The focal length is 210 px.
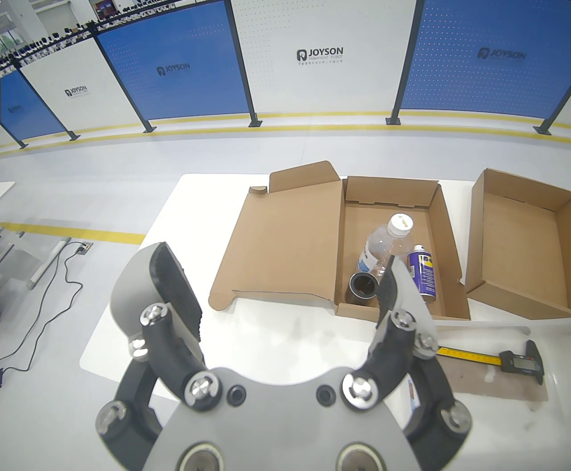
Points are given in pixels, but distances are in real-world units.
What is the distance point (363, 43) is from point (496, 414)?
243.5cm

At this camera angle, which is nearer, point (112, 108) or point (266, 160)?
point (266, 160)

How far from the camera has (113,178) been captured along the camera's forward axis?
219.8 centimetres

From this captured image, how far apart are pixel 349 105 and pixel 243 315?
2447 millimetres

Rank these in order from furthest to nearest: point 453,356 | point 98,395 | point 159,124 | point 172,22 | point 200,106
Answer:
1. point 159,124
2. point 200,106
3. point 172,22
4. point 98,395
5. point 453,356

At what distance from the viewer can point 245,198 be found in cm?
61.8

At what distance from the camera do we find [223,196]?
2.091 ft

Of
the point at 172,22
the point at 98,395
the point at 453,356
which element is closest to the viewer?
the point at 453,356

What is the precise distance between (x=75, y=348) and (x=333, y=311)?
1672 millimetres

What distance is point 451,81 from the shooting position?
5.783 feet

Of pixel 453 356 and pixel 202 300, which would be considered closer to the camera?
pixel 453 356

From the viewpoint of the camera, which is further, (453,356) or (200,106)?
(200,106)

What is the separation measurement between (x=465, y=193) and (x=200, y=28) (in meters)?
2.518

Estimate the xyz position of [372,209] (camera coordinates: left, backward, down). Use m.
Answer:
(-0.228, -0.535, -0.091)

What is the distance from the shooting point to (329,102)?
2.147 meters

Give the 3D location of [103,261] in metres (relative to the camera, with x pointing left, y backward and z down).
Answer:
(1.365, -1.571, 0.118)

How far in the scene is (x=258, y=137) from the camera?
225.4 centimetres

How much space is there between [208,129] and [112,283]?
1974 millimetres

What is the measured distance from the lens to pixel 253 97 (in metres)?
2.241

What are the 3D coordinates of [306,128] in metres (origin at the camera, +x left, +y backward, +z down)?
(-0.261, -2.222, -1.237)

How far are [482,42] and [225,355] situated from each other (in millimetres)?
2708

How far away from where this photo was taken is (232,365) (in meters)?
0.393

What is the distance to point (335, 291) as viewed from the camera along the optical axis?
38.1 cm
